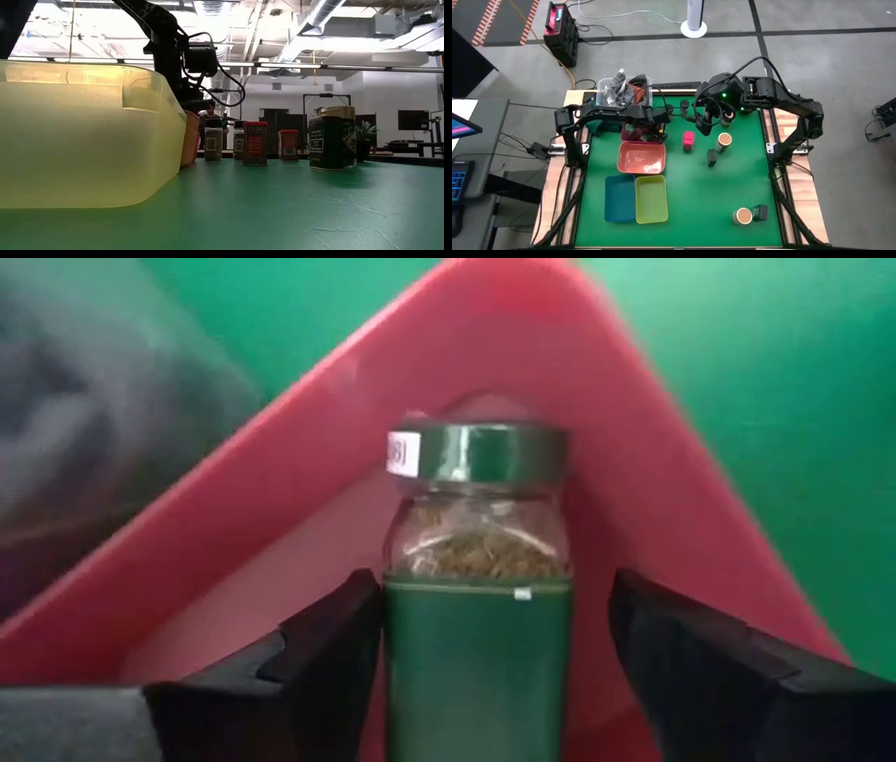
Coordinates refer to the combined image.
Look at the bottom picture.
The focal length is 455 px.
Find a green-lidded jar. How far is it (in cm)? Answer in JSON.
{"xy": [478, 594], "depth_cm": 8.6}
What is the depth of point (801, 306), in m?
0.122
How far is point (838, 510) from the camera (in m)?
0.130
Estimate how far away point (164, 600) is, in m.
0.133
